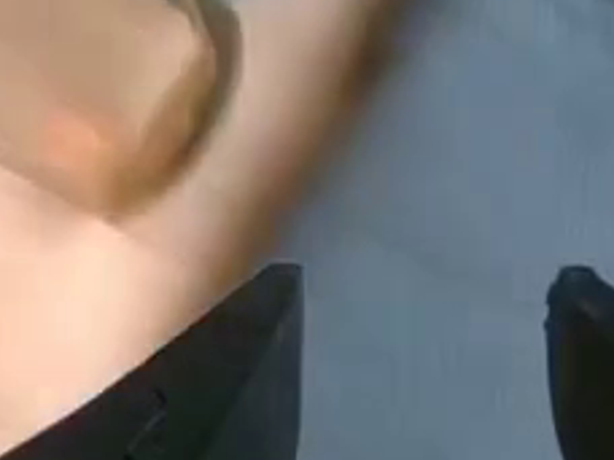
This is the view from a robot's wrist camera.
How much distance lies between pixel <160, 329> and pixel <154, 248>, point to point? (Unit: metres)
0.019 m
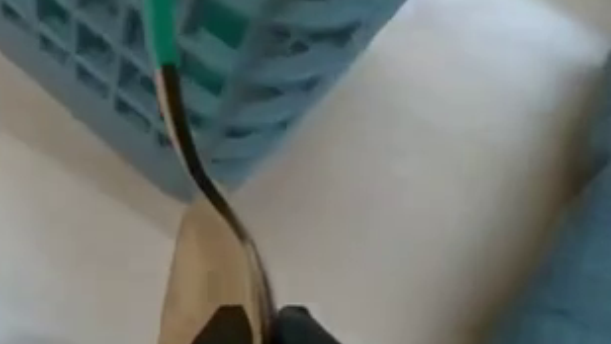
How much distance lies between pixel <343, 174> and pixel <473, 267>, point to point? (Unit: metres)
0.042 m
